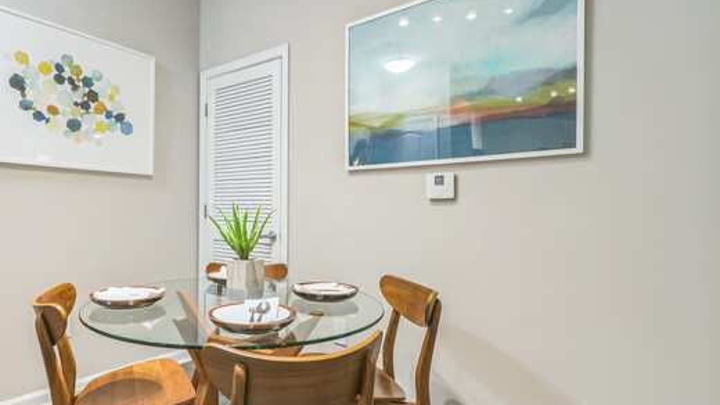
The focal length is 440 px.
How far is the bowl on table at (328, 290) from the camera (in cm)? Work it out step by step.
Opposite edges: (292, 291), (358, 291)
Actual size: about 28.5 cm
Size in the image = 358 - 292 = 66 px
Distance = focal length * actual size / size in the image = 440 * 28.5 / 66 = 190.0 cm
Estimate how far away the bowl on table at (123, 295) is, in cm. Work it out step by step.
Opposite edges: (89, 296), (164, 296)
Actual size: about 29.3 cm
Size in the image = 164 - 89 = 75 px
Distance = focal length * actual size / size in the image = 440 * 29.3 / 75 = 171.9 cm
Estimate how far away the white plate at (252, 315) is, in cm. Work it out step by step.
Opposite edges: (212, 323), (294, 311)
Actual size: about 27.4 cm
Size in the image = sqrt((294 - 212)^2 + (323 - 311)^2) = 83 px
Distance = focal length * actual size / size in the image = 440 * 27.4 / 83 = 145.3 cm
